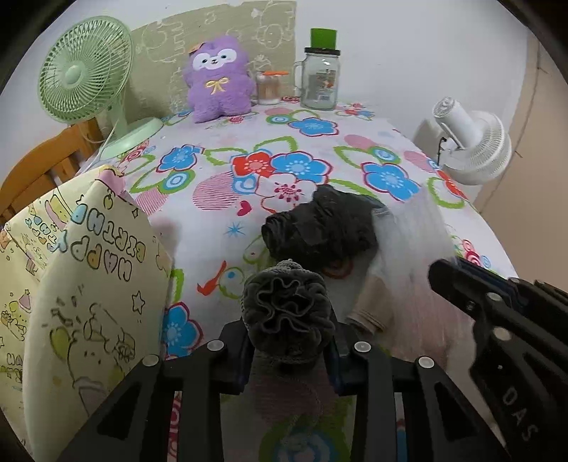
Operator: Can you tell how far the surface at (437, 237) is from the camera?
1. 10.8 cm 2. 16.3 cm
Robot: 1
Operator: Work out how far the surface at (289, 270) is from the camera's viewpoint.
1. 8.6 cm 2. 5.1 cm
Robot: 1
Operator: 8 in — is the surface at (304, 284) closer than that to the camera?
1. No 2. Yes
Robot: 2
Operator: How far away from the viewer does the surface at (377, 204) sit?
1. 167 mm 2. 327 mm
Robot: 1
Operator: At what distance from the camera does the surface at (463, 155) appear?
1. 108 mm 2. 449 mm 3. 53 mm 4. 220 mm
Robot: 2
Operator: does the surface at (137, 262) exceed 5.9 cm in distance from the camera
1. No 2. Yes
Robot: 2
